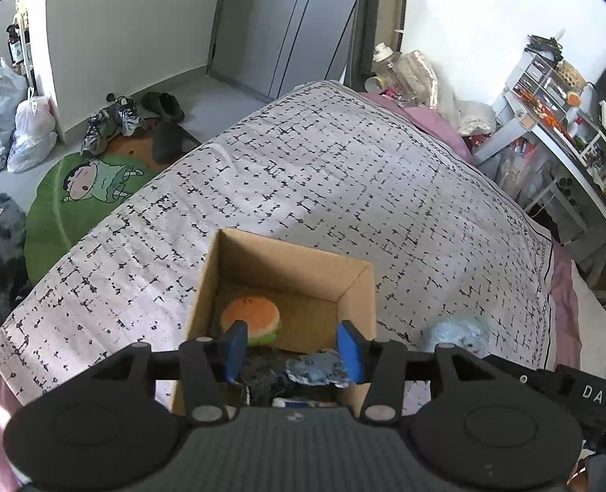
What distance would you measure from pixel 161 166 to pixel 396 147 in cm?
80.7

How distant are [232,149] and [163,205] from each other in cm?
14.9

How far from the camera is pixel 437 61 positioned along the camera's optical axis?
890 millimetres

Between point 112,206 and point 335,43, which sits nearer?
point 112,206

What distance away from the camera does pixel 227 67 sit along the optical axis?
53.43 inches

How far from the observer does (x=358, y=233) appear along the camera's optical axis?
0.41 metres

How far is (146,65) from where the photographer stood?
103.3 centimetres

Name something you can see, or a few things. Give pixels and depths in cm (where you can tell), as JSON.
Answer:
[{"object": "green cartoon rug", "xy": [79, 194], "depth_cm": 79.5}, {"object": "cluttered white shelf", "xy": [555, 110]}, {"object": "fluffy light blue plush", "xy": [457, 335], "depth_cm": 28.6}, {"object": "bed cover", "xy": [336, 182], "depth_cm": 46.7}, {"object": "brown cardboard box", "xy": [354, 293], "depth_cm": 29.3}]

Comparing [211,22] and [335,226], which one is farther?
[211,22]

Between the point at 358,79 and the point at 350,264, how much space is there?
0.73 m

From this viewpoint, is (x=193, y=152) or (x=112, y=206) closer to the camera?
(x=193, y=152)

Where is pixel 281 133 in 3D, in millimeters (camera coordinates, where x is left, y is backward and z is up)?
(37, -498, 201)

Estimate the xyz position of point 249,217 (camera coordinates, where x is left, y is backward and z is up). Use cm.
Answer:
(7.1, -38.5, 3.8)

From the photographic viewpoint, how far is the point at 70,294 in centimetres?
24.8

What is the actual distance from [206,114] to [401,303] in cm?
123.4

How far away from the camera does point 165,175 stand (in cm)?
37.6

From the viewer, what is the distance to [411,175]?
1.793 feet

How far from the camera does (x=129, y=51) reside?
0.90 meters
